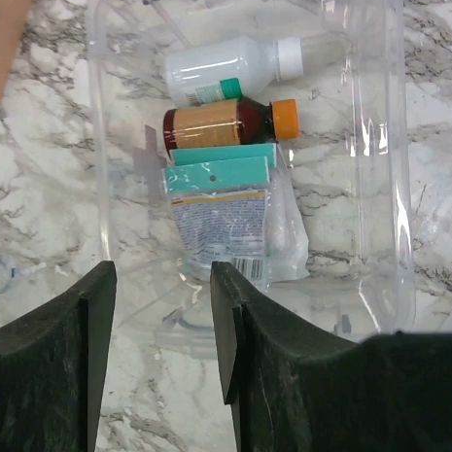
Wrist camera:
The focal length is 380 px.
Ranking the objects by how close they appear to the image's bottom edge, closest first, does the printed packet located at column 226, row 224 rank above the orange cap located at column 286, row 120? Yes.
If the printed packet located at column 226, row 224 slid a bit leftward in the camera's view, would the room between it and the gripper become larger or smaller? Smaller.
